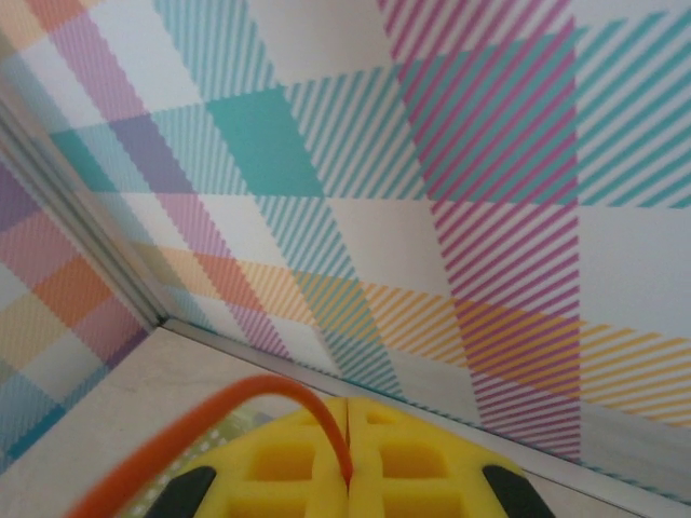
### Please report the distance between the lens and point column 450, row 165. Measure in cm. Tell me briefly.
Close to 24.9 cm.

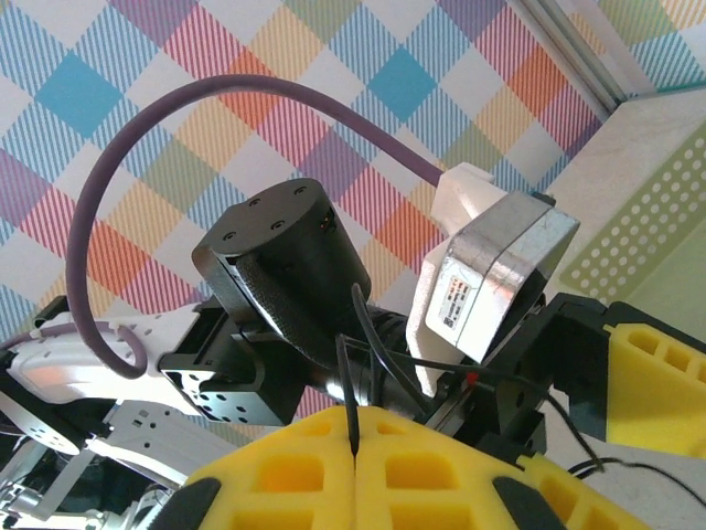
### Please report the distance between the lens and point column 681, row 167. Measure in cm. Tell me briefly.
Close to 43.6 cm.

